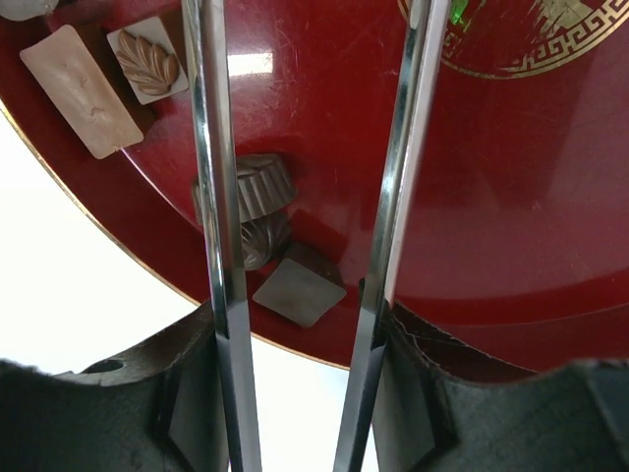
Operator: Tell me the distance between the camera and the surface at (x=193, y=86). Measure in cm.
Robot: 8
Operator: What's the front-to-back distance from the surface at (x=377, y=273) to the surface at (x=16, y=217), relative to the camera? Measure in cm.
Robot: 8
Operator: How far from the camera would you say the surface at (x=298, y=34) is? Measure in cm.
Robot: 12
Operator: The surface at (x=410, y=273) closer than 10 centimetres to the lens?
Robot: No
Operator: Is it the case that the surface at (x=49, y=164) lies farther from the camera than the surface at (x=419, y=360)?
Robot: Yes
